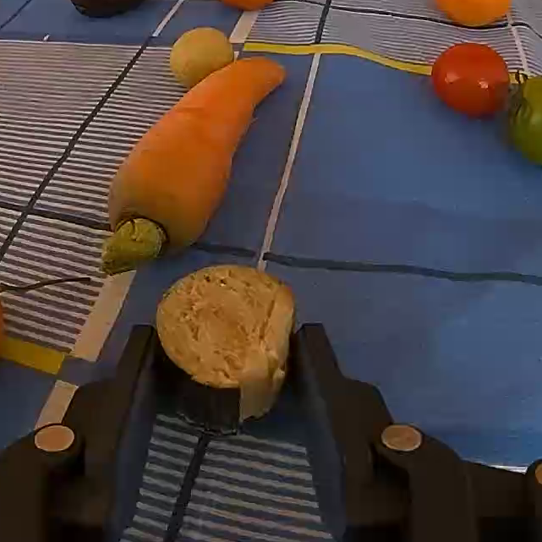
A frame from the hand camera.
1.4 centimetres of clearance, enough for the carrot seen at 169,184? Reply YES or NO.
NO

How long would a straight line from the small red tomato seen at 470,77 to the carrot seen at 169,184 be? Roughly is fine.
12 centimetres

How far away does the small red tomato seen at 470,77 sit from the point where this was shot? Roughly is fine.
17 centimetres

